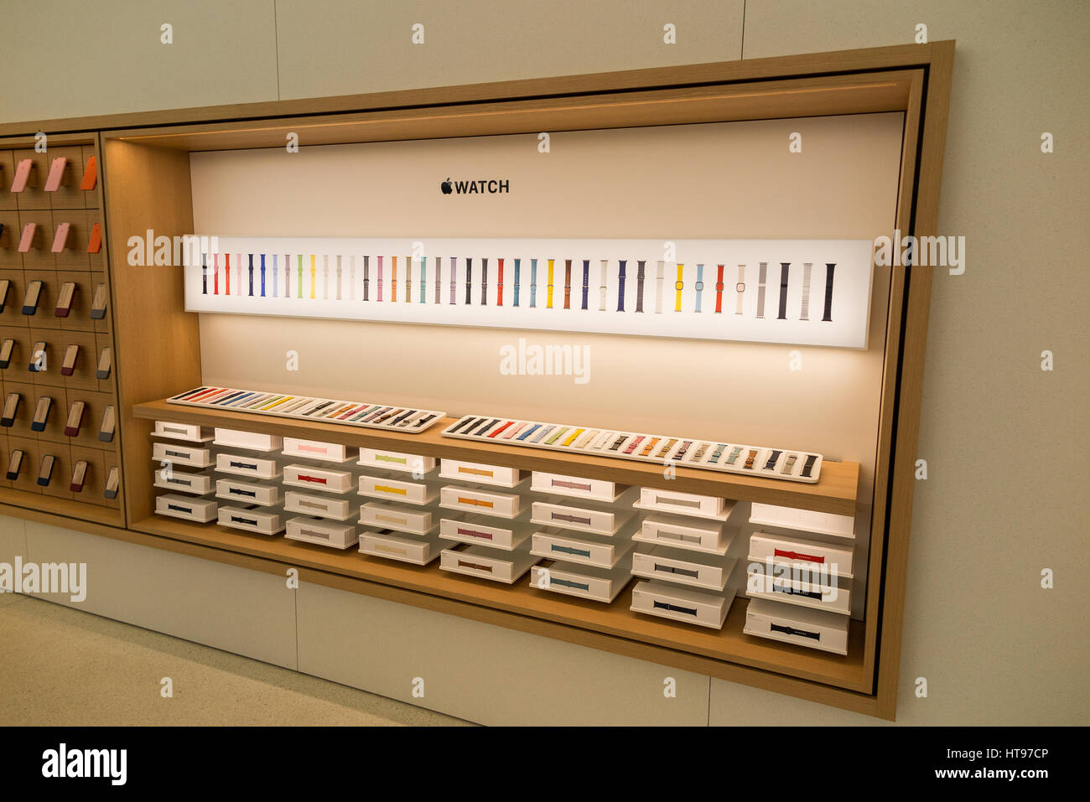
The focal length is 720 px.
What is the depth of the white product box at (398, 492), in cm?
262.3
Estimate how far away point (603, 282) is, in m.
2.455
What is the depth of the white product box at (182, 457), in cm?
301.6
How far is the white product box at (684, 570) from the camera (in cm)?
225.3
